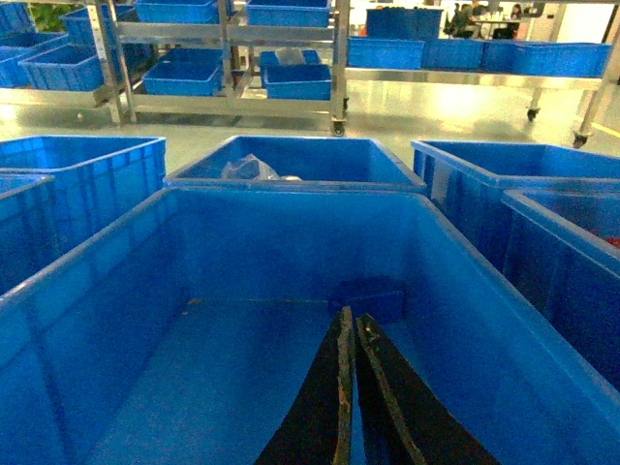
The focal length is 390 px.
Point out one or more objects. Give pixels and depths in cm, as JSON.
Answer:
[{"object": "large blue bin", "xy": [88, 321], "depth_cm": 29.8}]

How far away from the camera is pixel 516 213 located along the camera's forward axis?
1.549 feet

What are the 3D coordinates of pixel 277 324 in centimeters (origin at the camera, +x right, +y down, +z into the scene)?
(-5.2, 10.5, 48.7)

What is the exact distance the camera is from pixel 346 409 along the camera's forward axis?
2.60 inches

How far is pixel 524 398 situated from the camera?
0.722ft

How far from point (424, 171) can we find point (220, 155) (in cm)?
42.4

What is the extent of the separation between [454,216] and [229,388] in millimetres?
477

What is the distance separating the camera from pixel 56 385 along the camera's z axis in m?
0.261

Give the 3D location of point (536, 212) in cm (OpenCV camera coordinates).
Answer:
(23.6, -3.0, 42.1)

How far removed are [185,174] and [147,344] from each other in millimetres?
251

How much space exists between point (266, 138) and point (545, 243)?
68.2 cm

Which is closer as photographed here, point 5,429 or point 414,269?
point 5,429

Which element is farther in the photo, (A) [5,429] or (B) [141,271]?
(B) [141,271]

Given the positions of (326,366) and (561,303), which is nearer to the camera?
(326,366)

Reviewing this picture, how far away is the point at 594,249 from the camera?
327 millimetres

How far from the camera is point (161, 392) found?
0.380m

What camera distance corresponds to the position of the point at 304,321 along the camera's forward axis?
49.1cm

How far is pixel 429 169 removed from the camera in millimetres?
825
